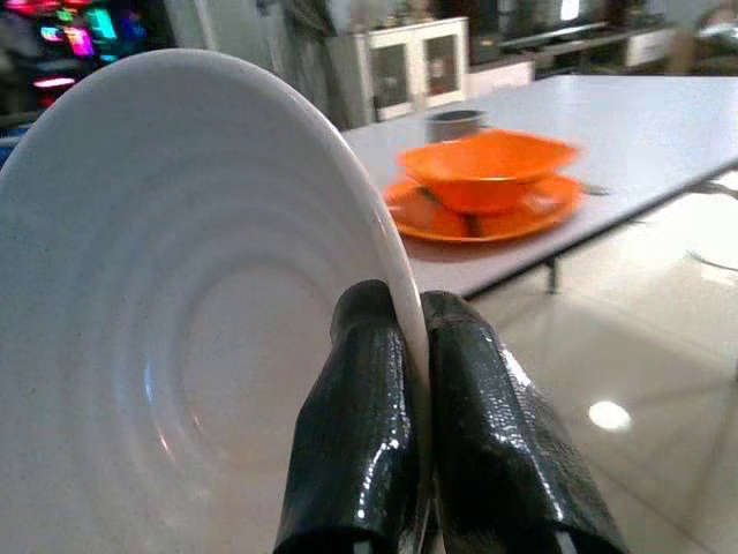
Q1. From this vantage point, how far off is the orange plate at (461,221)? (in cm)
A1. Somewhere near 47.7 cm.

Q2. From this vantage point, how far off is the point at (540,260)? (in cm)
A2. Somewhere near 40.3 cm.

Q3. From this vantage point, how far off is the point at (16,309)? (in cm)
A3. Somewhere near 13.7 cm.

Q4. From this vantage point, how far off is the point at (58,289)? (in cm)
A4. Somewhere near 14.1 cm.

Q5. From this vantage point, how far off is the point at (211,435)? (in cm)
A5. Somewhere near 14.3 cm.

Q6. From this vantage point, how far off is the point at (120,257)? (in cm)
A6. Somewhere near 14.3 cm.

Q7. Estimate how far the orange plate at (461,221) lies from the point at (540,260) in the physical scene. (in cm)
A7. Looks like 10.0 cm.

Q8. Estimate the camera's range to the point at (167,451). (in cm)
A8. I'd estimate 14.3 cm.

